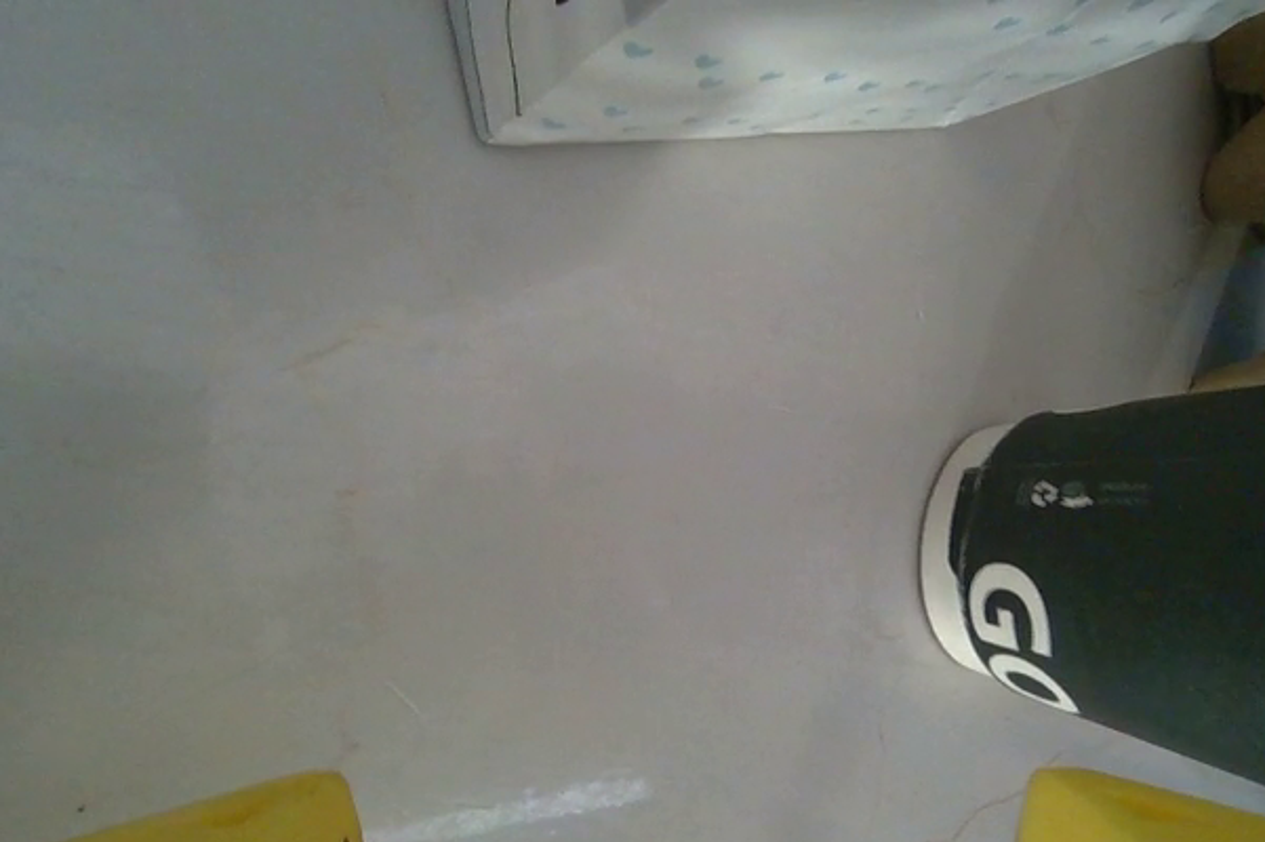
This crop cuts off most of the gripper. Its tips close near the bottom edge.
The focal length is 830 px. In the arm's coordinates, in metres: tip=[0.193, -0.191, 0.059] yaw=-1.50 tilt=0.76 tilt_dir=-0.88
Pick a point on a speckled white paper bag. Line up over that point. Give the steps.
Speckled white paper bag: pixel (842, 64)
Where the gripper would land: (510, 718)
Error right in the picture ≈ 0.029 m
Error up in the picture ≈ 0.091 m
Picture right, in the arm's axes = (cos(yaw), sin(yaw)) = (cos(-1.50), sin(-1.50)) = (0.071, -0.997)
Picture up, in the arm's axes = (-sin(yaw), cos(yaw)) = (0.997, 0.071)
Move = error right · picture right + error up · picture up = 0.029 · (0.071, -0.997) + 0.091 · (0.997, 0.071) = (0.093, -0.022) m
Target = tip + move = (0.193, -0.191) + (0.093, -0.022) = (0.286, -0.213) m
Length of the move = √(0.093² + (-0.022)²) = 0.096 m
Lined up before the move (within 0.02 m)? 0.096 ≥ 0.02, so no
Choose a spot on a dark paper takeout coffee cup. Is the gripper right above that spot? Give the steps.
Dark paper takeout coffee cup: pixel (1162, 611)
Where the gripper would land: (510, 718)
Error right in the picture ≈ 0.089 m
Error up in the picture ≈ 0.014 m
Picture right, in the arm's axes = (cos(yaw), sin(yaw)) = (cos(-1.50), sin(-1.50)) = (0.071, -0.997)
Picture up, in the arm's axes = (-sin(yaw), cos(yaw)) = (0.997, 0.071)
Move = error right · picture right + error up · picture up = 0.089 · (0.071, -0.997) + 0.014 · (0.997, 0.071) = (0.020, -0.088) m
Target = tip + move = (0.193, -0.191) + (0.020, -0.088) = (0.213, -0.279) m
Length of the move = √(0.020² + (-0.088)²) = 0.090 m
Lined up (within 0.02 m)? 0.090 ≥ 0.02, so no
